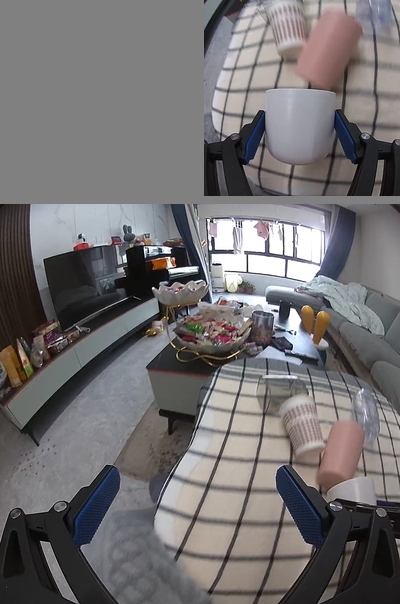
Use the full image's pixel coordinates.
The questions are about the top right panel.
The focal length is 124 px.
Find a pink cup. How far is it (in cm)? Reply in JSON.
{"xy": [328, 44], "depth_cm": 14.4}
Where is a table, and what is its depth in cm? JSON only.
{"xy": [397, 102], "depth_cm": 15.1}
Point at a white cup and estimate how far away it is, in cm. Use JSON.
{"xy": [299, 126], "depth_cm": 8.6}
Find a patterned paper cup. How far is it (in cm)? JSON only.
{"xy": [287, 26], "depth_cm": 17.6}
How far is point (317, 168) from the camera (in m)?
0.16
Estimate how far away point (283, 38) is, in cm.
17.7
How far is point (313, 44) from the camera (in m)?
0.15
